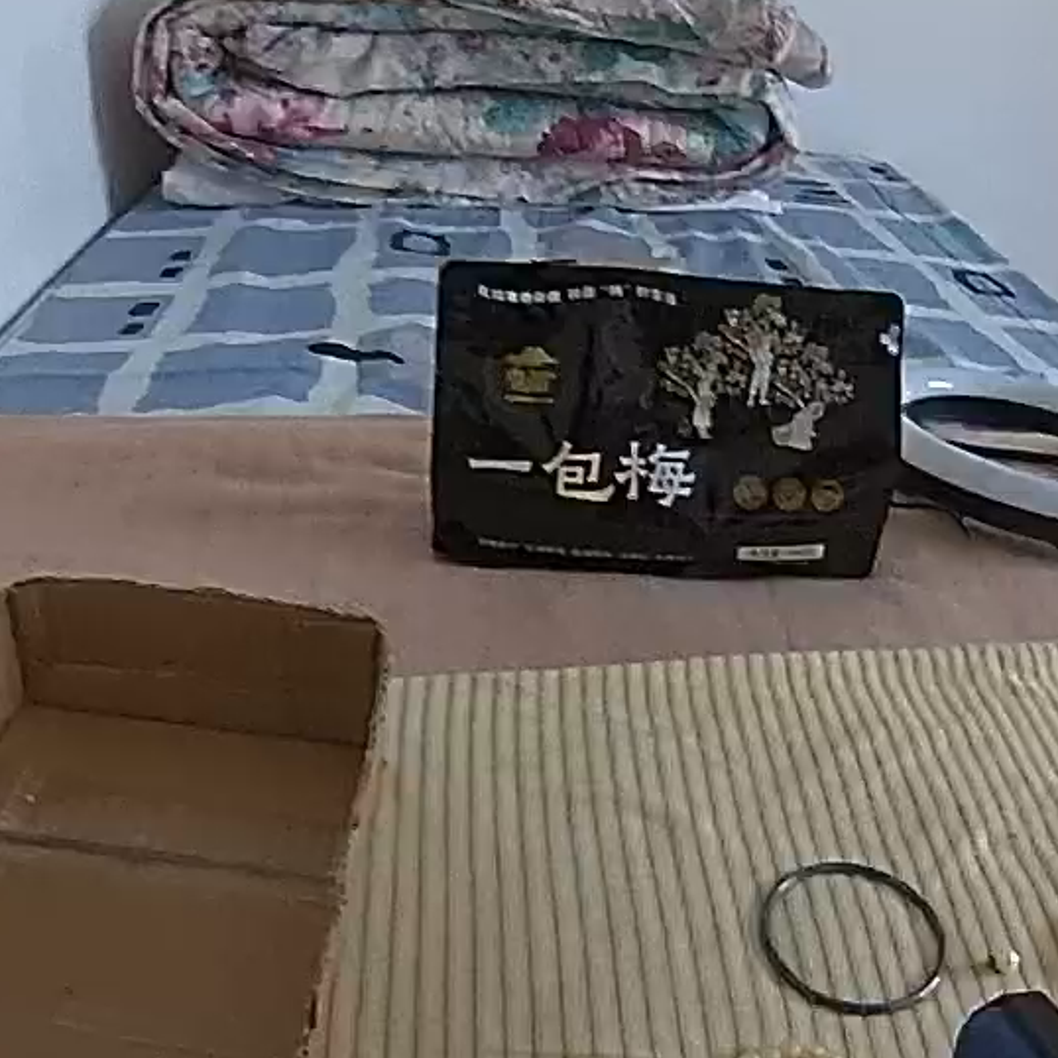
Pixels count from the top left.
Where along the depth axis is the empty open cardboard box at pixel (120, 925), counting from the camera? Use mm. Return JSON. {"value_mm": 403}
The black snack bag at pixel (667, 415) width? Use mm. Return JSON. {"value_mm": 150}
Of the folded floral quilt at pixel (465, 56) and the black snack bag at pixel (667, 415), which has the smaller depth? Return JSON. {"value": "black snack bag"}
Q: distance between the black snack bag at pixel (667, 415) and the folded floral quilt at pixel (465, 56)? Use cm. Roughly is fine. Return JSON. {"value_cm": 80}
